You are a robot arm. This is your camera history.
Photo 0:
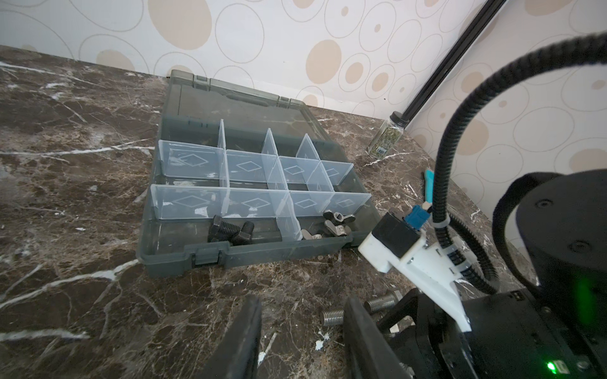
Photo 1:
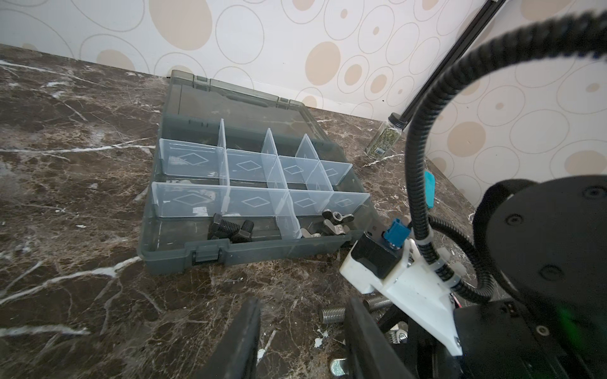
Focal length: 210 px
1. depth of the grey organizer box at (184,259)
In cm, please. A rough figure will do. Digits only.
19
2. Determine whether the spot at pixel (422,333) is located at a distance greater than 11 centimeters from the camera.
yes
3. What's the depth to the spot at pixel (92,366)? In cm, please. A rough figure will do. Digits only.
16
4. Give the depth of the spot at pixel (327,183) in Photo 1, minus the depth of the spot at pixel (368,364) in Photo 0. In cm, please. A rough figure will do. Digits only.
26
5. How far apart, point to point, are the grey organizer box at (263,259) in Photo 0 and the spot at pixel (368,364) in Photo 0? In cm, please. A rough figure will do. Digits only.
19
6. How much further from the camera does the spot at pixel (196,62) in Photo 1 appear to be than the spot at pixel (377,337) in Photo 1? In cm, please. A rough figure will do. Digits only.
40
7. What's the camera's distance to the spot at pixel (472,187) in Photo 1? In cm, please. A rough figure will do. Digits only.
67
